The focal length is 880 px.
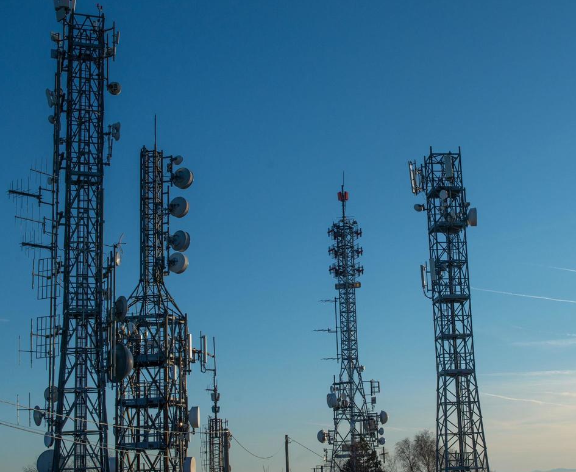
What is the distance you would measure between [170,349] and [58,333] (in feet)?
17.8

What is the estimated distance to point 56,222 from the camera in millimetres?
39612

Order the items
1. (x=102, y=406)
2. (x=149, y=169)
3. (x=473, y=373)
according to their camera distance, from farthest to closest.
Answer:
(x=473, y=373)
(x=149, y=169)
(x=102, y=406)

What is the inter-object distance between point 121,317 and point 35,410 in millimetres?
7172

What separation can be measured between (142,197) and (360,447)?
29.0 m

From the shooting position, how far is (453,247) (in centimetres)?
5704

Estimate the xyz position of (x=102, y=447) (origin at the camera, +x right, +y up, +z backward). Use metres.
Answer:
(-7.81, -8.87, -37.13)

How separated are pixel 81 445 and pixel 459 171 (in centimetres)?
3254

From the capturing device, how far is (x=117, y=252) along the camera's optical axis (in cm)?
4006

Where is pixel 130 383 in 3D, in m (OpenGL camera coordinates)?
(-7.28, -6.82, -40.90)

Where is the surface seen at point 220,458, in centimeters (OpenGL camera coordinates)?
(-477, -1581, -6301)

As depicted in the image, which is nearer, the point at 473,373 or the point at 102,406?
the point at 102,406

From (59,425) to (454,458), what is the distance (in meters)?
27.8

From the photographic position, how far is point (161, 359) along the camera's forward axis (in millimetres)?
40672

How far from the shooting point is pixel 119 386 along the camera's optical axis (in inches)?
1602

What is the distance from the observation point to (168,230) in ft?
144

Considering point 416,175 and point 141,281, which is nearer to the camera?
point 141,281

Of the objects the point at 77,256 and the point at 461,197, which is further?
the point at 461,197

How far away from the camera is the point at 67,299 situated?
38.0m

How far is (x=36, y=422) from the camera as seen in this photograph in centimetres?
3821

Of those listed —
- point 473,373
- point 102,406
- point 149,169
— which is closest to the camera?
point 102,406

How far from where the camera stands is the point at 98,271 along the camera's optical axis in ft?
127

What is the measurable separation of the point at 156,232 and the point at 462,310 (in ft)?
71.7
